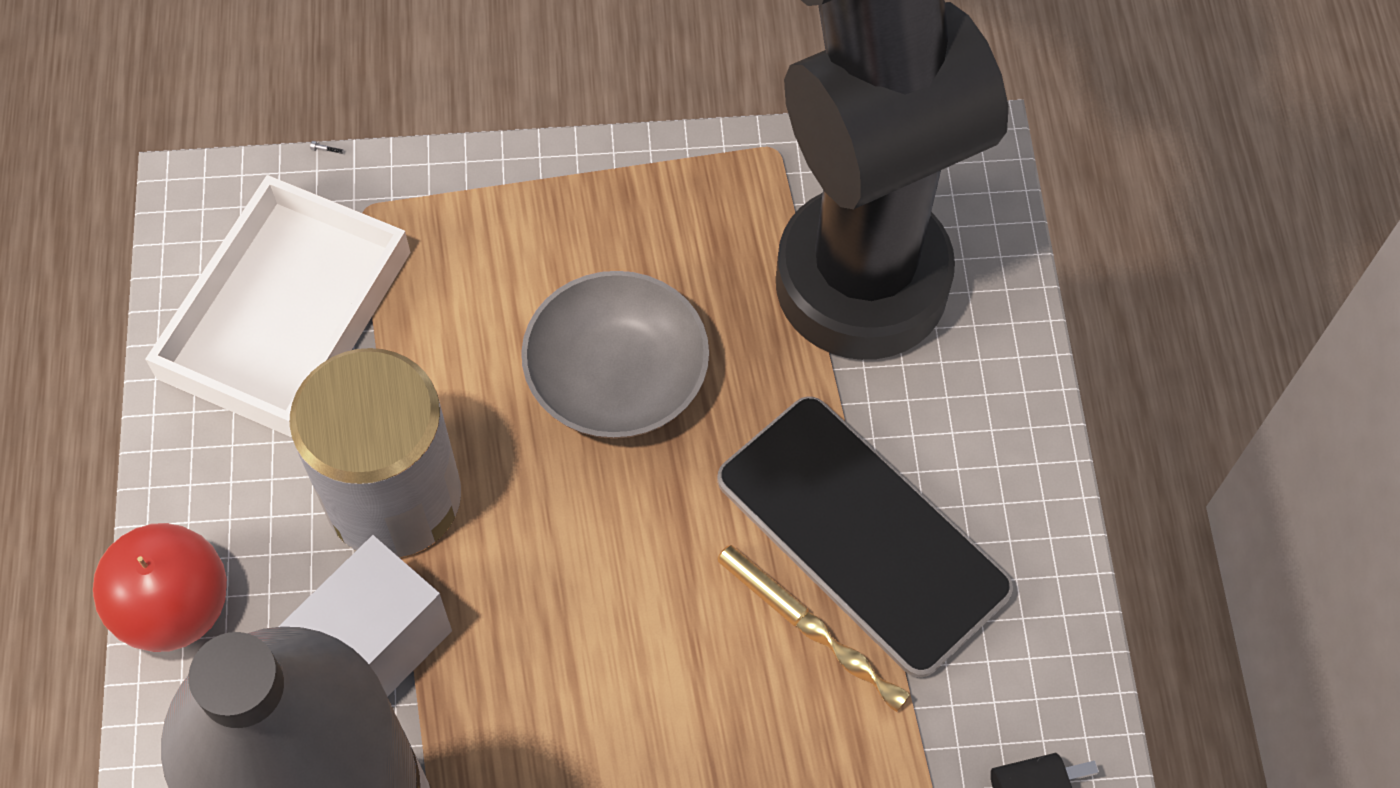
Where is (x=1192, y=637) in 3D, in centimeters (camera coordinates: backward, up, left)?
(-174.3, -23.2, -46.9)

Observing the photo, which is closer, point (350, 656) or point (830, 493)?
point (350, 656)

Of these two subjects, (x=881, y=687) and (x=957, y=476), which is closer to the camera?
(x=881, y=687)

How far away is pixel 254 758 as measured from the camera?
657 millimetres

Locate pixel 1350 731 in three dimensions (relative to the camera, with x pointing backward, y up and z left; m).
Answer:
(-1.476, -0.272, -0.524)

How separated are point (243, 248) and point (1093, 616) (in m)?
0.522

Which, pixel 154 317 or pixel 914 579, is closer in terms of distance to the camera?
pixel 914 579

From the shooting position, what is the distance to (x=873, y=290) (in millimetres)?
1008

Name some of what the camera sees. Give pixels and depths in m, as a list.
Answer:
- tray [278, 302]: 1.050 m
- phone [865, 536]: 0.986 m

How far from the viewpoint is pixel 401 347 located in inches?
41.02

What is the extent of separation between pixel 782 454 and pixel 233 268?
336 millimetres

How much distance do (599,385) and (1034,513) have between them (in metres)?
0.251

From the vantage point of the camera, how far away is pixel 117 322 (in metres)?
1.878

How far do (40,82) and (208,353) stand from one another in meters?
1.116

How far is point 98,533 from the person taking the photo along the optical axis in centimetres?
177.6

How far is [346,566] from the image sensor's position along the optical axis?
922 mm

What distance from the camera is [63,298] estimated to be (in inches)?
74.40

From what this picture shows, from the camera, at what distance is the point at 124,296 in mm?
1892
